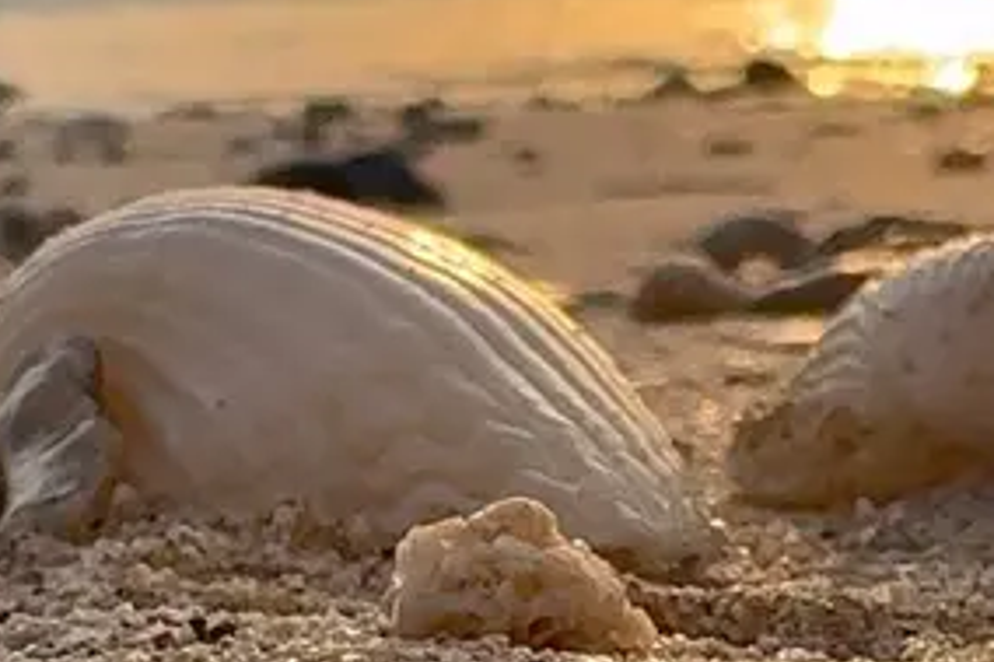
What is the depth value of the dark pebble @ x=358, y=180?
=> 21.3 in
